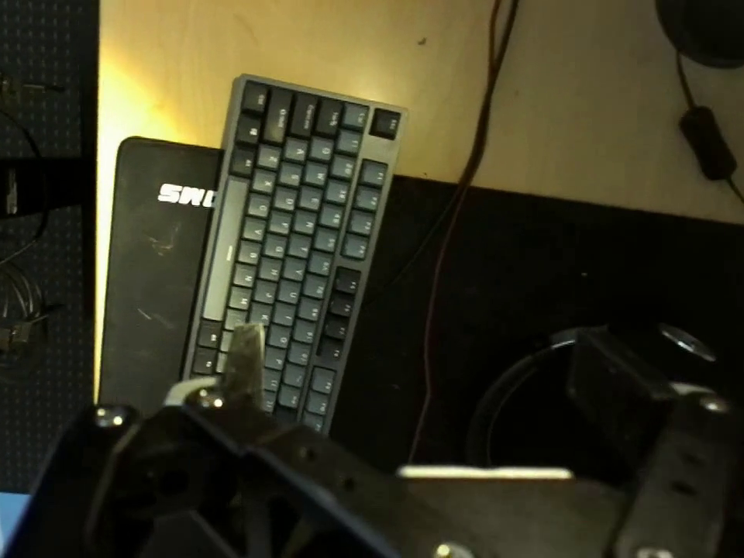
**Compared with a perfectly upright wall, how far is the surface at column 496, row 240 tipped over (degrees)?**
90

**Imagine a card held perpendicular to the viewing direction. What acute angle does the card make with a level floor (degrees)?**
14

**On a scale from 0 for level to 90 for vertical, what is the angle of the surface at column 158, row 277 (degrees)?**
1

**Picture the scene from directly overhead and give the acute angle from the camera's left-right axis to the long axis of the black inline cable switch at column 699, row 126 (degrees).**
59

